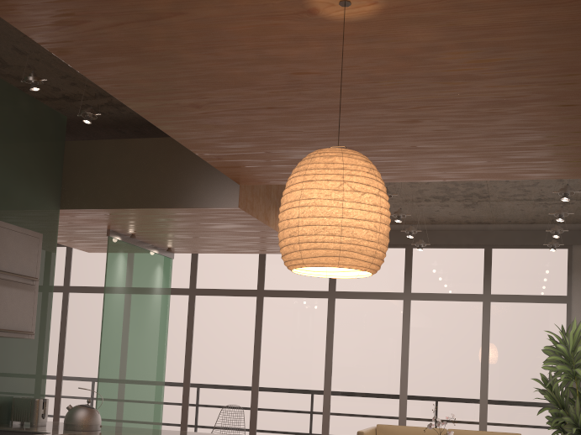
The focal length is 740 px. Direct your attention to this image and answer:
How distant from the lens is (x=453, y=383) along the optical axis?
30.2 ft

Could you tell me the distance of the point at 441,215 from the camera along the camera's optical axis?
30.0 feet

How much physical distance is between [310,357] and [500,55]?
279 inches

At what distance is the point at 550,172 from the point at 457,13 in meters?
2.33

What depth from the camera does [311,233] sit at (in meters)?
2.56

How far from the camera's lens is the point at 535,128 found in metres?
4.12

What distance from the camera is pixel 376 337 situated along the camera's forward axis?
31.6 ft

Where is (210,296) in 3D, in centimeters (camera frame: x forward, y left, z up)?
(1044, 112, -112)

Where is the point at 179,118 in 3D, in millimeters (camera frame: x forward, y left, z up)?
(4351, 627, 552)

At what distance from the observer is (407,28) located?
3085mm

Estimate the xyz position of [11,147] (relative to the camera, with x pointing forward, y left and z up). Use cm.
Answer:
(568, 205, 50)

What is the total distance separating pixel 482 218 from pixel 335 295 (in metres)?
2.18

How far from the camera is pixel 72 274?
36.7 feet

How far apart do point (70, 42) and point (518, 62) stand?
6.48 feet

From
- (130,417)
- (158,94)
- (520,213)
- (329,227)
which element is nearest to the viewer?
(329,227)

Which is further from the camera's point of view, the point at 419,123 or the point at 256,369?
the point at 256,369

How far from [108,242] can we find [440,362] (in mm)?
4580

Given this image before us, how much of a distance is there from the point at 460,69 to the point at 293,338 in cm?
695

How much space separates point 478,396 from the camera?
9070 millimetres

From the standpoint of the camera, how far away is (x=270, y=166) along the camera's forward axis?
205 inches

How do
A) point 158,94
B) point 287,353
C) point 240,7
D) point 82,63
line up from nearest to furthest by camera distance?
1. point 240,7
2. point 82,63
3. point 158,94
4. point 287,353

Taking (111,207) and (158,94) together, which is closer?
(158,94)
